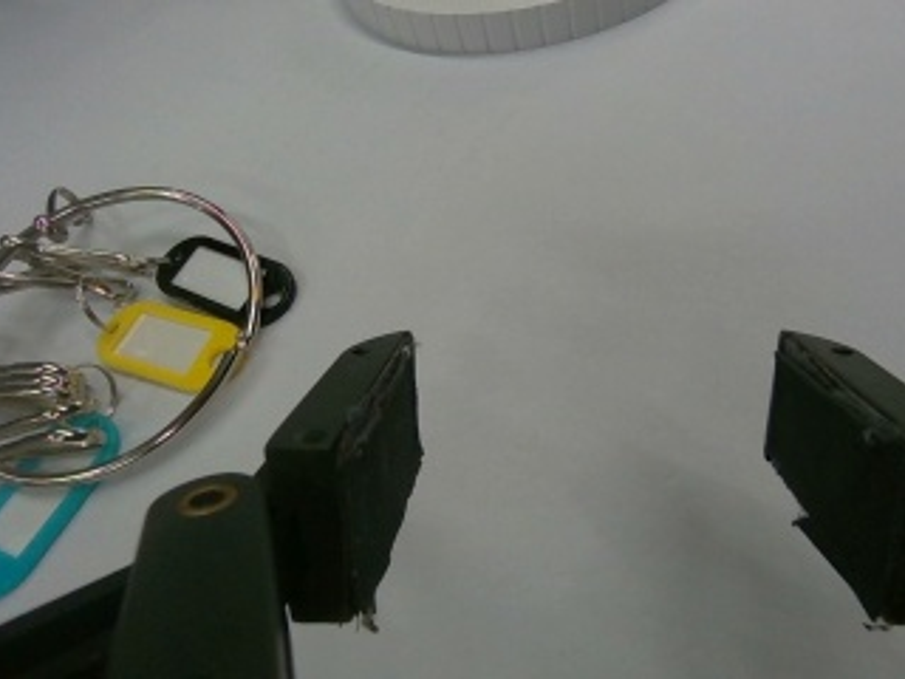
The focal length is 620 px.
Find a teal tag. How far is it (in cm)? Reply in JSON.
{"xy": [15, 538], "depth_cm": 14.8}
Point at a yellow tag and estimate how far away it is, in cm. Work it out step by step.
Location: (168, 343)
Endpoints: (153, 384), (178, 309)
Size in the image = sqrt((178 - 153)^2 + (384 - 309)^2) = 79 px
Actual size ≈ 2.3 cm
Depth = focal length * actual size / size in the image = 620 * 2.3 / 79 = 18.1 cm
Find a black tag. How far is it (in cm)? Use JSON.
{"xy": [227, 281], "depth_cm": 18.1}
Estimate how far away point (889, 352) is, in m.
0.143
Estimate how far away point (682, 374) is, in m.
0.148
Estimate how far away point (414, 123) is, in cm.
21.3
